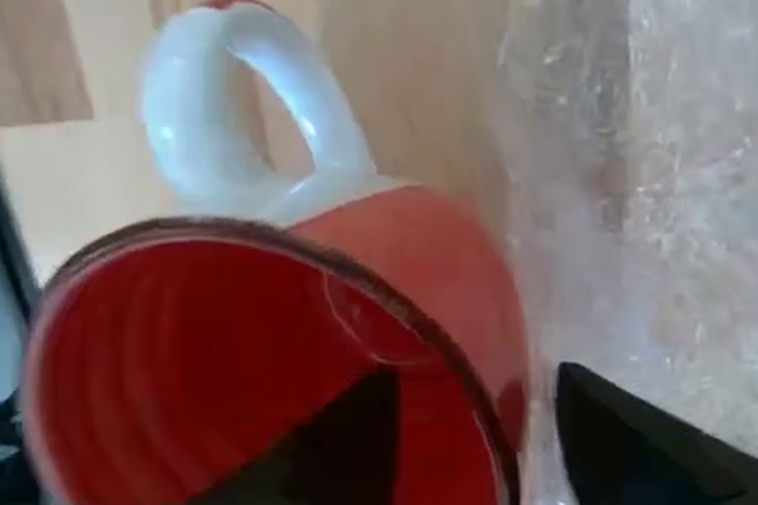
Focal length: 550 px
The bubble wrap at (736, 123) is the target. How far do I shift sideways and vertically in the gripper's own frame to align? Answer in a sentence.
The gripper should go 7.1 centimeters right and 4.8 centimeters up.

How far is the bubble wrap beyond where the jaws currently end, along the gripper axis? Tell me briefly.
5.8 centimeters.

